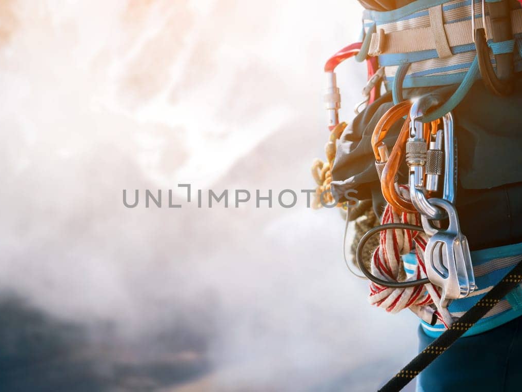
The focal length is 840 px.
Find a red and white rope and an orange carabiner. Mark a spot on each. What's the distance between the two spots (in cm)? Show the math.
Red and white rope: at (397, 272), depth ≈ 79.2 cm
Orange carabiner: at (394, 171), depth ≈ 74.4 cm
Gap in the image plane ≈ 9.5 cm
Depth gap = 79.2 - 74.4 = 4.8 cm
Total distance = √(gap in the image plane² + depth gap²) = √(9.5² + 4.8²) = 10.6 cm
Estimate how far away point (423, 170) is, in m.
0.73
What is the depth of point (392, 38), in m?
0.79
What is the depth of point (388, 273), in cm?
79.3
